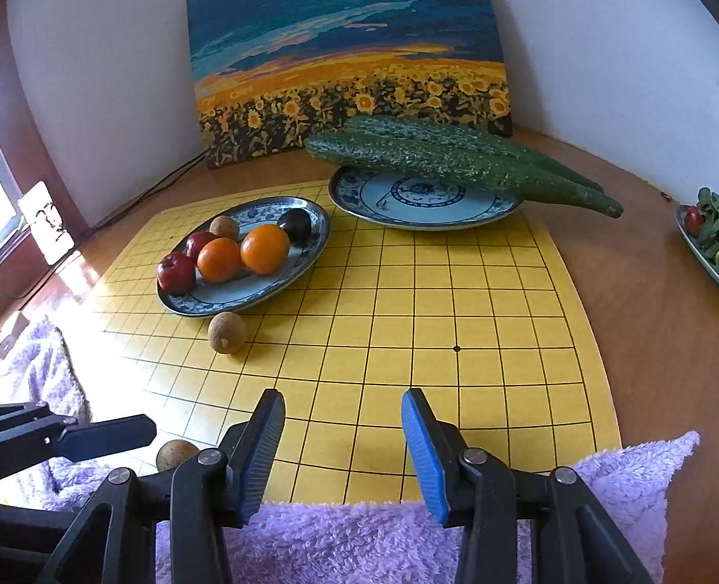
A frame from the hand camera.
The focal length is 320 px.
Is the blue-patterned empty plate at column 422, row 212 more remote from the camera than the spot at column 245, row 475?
yes
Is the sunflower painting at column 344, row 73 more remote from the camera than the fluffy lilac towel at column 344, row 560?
yes
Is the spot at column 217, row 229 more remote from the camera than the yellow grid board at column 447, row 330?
yes
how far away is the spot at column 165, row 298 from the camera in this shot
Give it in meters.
0.204 m
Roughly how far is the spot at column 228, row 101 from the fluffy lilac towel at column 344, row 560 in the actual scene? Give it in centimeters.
56.0 cm
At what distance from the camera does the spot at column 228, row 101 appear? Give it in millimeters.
410 mm
